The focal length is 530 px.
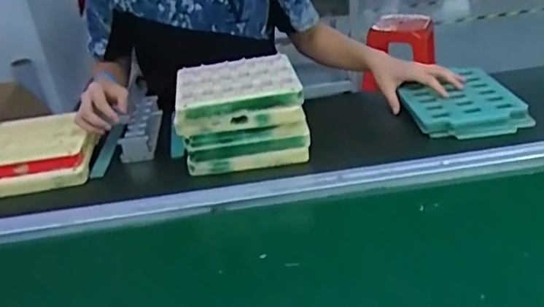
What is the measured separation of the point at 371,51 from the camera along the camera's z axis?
1.049 metres

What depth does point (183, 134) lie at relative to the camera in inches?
32.40

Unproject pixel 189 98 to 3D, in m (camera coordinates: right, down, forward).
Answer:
(-0.130, -0.087, 0.836)

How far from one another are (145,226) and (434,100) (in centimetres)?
55.3

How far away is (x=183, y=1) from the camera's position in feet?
3.456

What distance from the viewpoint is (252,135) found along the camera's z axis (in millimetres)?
858

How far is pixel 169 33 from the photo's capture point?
1.259 meters

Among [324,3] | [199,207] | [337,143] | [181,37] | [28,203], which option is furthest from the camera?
[324,3]

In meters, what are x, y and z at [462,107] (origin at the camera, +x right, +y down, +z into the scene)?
(0.338, -0.081, 0.936)

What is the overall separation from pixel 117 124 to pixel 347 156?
16.67 inches

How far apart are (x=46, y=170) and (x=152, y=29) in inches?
18.45

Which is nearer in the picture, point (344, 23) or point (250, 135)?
point (250, 135)

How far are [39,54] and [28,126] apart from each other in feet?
5.216

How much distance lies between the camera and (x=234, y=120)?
32.49 inches

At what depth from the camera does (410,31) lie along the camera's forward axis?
2503mm

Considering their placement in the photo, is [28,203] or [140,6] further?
[140,6]

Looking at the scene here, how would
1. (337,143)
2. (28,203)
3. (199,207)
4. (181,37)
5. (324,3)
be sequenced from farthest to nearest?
(324,3)
(181,37)
(337,143)
(28,203)
(199,207)

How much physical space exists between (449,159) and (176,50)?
0.741 metres

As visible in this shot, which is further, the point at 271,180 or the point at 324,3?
the point at 324,3

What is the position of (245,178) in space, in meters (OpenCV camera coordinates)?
(-0.044, 0.041, 0.869)

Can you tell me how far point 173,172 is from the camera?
1.098 meters

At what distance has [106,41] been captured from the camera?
1123 mm

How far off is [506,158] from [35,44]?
225.3cm
